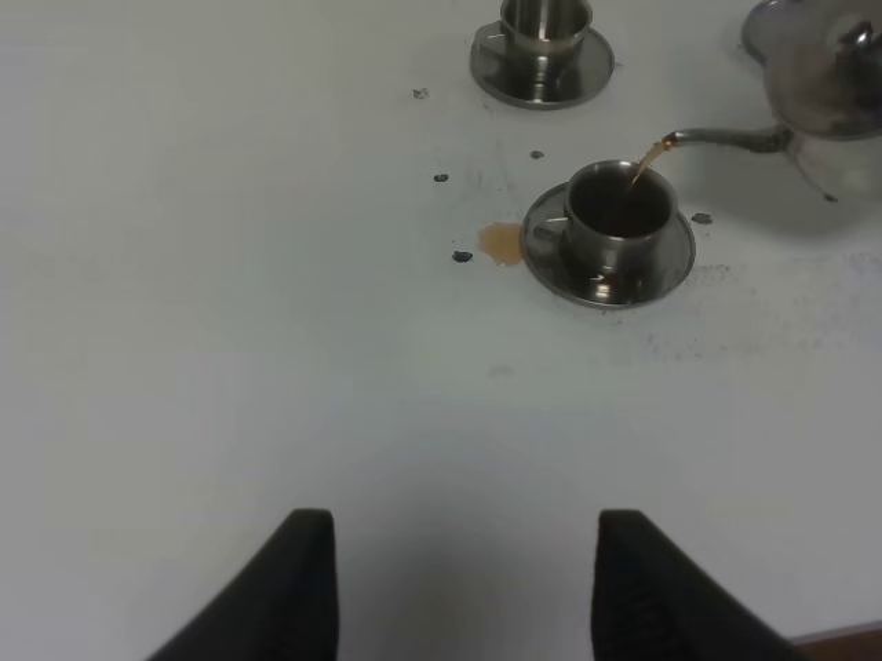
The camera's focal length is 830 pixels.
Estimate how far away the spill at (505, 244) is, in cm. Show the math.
Physical size ≈ 2.3 cm
Endpoints: (478, 244), (520, 244)
Apparent size = 520 − 478 = 42 px
Depth = focal length × physical size ÷ apparent size = 830 × 2.3 ÷ 42 = 45.5 cm
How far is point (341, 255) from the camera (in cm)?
45.2
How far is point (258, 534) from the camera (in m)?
0.36
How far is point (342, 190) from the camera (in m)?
0.48
